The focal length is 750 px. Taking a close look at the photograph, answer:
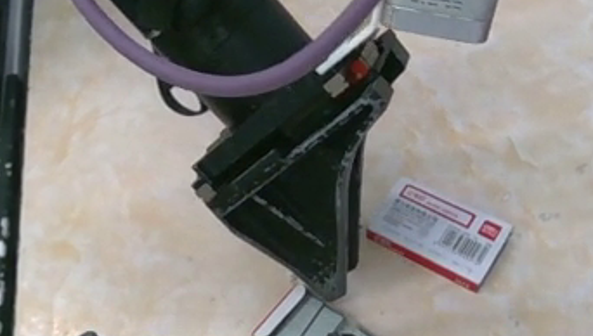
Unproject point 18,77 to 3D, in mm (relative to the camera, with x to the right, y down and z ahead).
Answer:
(-200, -65, 534)

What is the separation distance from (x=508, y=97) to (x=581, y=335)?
15.6 cm

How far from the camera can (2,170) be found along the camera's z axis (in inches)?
19.15

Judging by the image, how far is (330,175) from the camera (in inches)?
13.41

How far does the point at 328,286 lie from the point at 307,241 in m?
0.029

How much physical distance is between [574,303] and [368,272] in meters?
0.107

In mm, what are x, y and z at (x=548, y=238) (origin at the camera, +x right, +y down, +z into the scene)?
(136, 39, 416)

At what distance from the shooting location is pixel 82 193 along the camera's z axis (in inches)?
18.52

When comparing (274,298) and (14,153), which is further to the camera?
(14,153)

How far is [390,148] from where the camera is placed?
462mm

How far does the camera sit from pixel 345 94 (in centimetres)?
31.6

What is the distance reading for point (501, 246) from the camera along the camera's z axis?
1.348 ft

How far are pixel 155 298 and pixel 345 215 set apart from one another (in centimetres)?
13.3

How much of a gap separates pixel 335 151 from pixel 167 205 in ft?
0.530

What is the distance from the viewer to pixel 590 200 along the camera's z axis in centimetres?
42.7

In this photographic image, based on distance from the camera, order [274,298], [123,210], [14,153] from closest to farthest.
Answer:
[274,298], [123,210], [14,153]

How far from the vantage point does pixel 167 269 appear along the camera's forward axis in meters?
0.432

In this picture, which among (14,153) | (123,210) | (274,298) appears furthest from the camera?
(14,153)

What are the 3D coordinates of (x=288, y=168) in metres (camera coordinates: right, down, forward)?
(-0.004, 0.001, 0.344)

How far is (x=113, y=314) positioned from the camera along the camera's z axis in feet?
1.374

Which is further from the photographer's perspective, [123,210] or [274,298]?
[123,210]

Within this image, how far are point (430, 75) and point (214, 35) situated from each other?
0.207 meters
